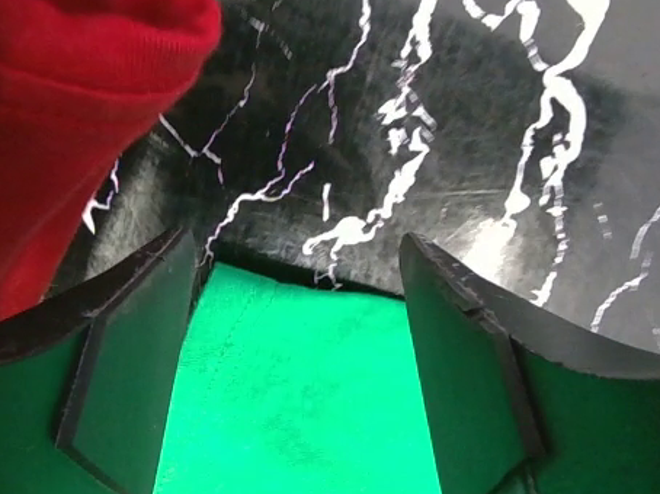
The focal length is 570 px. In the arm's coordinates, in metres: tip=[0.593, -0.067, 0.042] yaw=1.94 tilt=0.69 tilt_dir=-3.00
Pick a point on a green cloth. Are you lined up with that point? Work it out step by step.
Green cloth: at (297, 413)
Going straight down, the gripper lands at: (283, 222)
Error right in the image ~ 0.004 m
Error up in the image ~ -0.066 m
Image right, in the arm's axes = (cos(yaw), sin(yaw)) = (cos(1.94), sin(1.94)) = (-0.361, 0.933)
Image up, in the arm's axes = (-sin(yaw), cos(yaw)) = (-0.933, -0.361)
Move = error right * image right + error up * image up = 0.004 * (-0.361, 0.933) + (-0.066) * (-0.933, -0.361) = (0.060, 0.028) m
New position = tip + move = (0.593, -0.067) + (0.060, 0.028) = (0.653, -0.039) m
Length of the move = sqrt(0.060**2 + 0.028**2) = 0.066 m
Lined up (within 0.02 m)? 0.066 >= 0.02, so no
